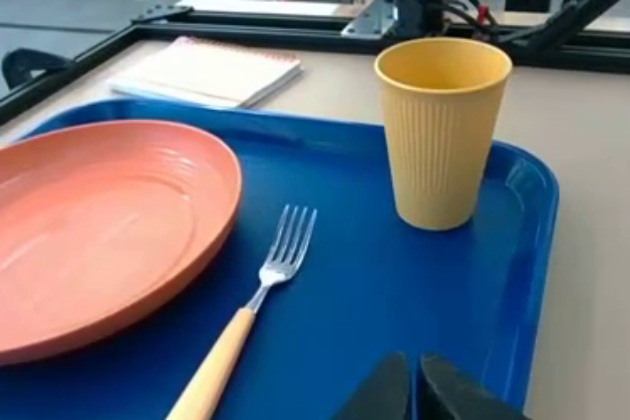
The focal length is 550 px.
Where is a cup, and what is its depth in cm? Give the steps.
Pixel: (442, 73)
Edges: (403, 220), (450, 37)
Size in the image = sqrt((450 - 403)^2 + (220 - 37)^2) = 189 px
True size ≈ 12.7 cm
Distance from the camera = focal length * true size / size in the image = 550 * 12.7 / 189 = 37.0 cm
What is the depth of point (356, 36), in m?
0.651
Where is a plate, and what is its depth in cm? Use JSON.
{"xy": [59, 235], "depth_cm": 40.5}
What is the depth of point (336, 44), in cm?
65.7
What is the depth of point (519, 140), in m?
0.479
